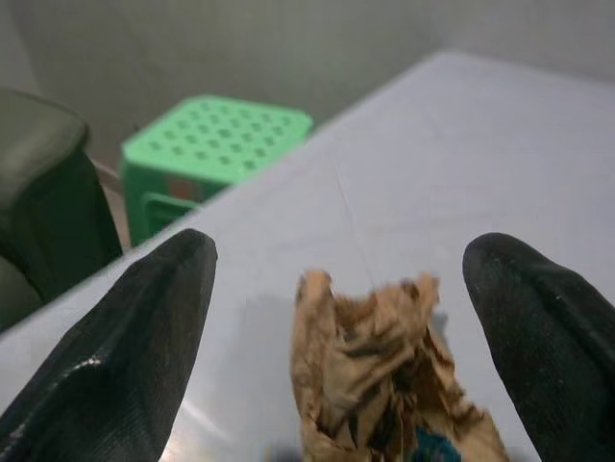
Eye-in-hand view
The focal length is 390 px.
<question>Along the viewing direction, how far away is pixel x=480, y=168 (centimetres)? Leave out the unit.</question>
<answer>31.1</answer>
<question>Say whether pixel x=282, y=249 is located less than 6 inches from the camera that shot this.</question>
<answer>Nope</answer>
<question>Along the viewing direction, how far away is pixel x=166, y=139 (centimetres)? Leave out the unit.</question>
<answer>61.2</answer>
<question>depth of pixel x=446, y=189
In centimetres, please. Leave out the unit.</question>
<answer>28.4</answer>
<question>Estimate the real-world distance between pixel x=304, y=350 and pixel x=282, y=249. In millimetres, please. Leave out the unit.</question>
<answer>95</answer>
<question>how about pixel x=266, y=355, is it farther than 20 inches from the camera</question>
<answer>Nope</answer>
